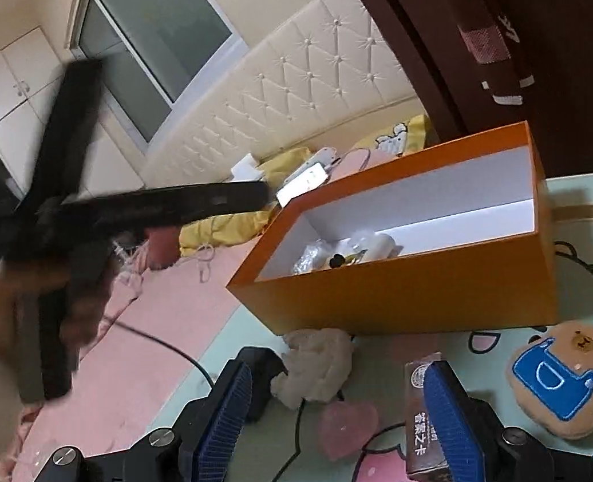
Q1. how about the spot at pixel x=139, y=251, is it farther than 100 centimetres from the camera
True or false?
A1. true

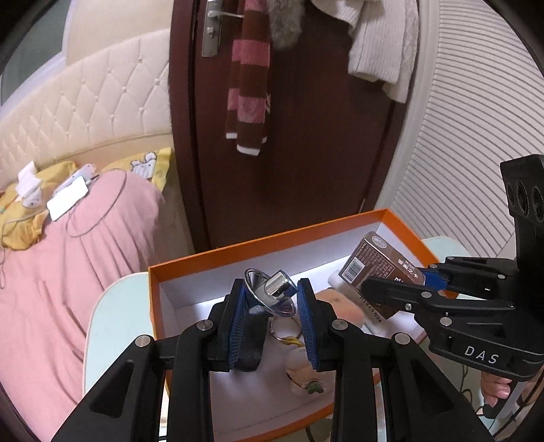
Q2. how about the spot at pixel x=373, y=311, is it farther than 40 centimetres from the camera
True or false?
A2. false

